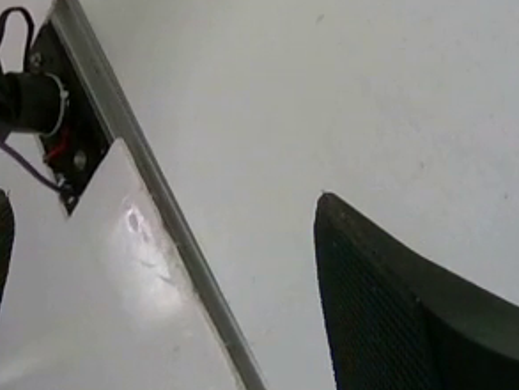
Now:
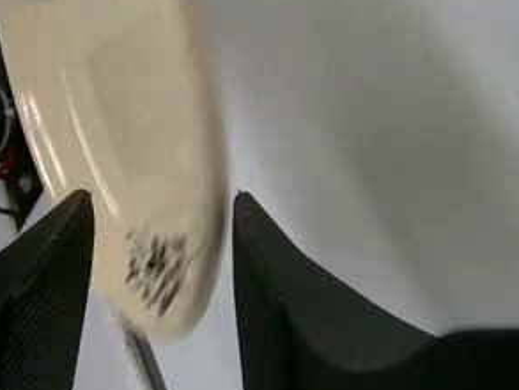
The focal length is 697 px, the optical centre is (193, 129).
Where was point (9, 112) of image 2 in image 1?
[64, 94]
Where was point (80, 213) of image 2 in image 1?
on the gripper
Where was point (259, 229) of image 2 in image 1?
on the gripper
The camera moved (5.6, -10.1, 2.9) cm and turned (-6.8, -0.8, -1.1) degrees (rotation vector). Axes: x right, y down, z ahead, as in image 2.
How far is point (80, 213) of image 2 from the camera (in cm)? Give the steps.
Match in image 1: it moves with the camera, so can't triangulate
Depth by eye ≈ 13.6 cm
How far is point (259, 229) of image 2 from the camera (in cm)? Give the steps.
Match in image 1: it moves with the camera, so can't triangulate
Depth by eye ≈ 11.9 cm
